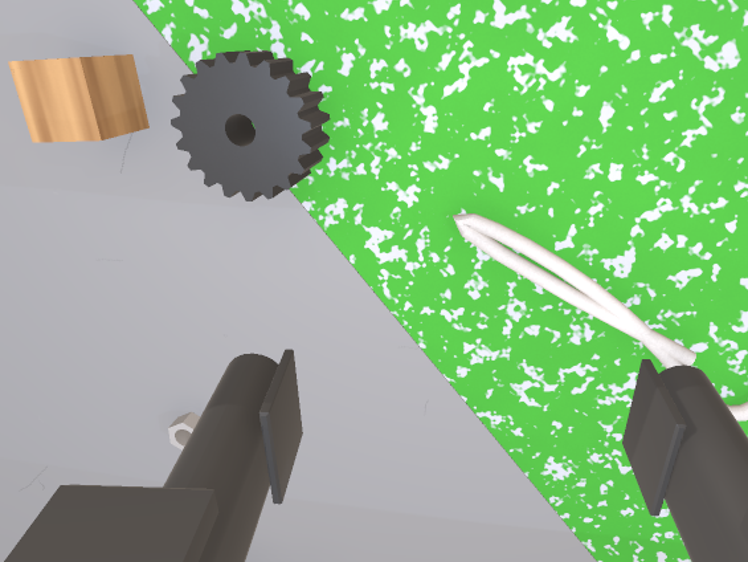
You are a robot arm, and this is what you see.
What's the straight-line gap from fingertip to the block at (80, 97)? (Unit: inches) 6.7
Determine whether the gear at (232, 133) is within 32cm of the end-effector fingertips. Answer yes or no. yes
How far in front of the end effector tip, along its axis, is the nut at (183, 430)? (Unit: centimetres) 11.2
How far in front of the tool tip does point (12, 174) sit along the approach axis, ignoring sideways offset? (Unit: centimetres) 13.3
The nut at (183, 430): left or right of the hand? left
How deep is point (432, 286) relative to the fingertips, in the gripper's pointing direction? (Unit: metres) 0.107
